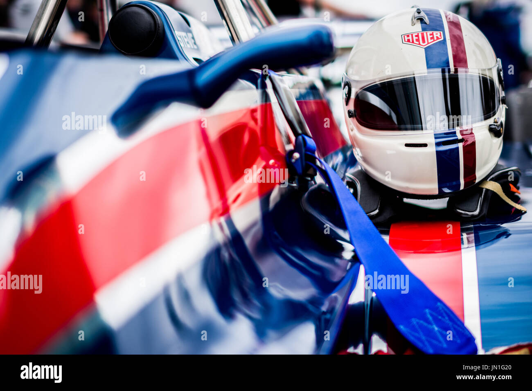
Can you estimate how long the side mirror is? 0.274 m
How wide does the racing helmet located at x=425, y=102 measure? 0.249 m
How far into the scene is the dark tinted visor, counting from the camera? 1.010 m
